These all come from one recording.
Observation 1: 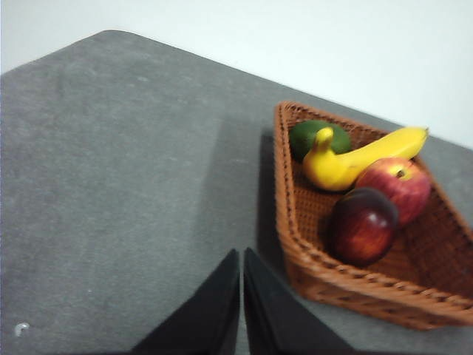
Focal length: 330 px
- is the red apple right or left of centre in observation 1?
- right
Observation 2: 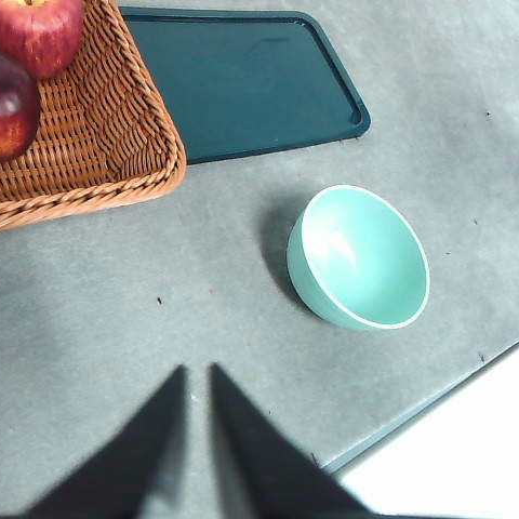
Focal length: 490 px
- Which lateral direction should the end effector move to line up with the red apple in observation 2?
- left
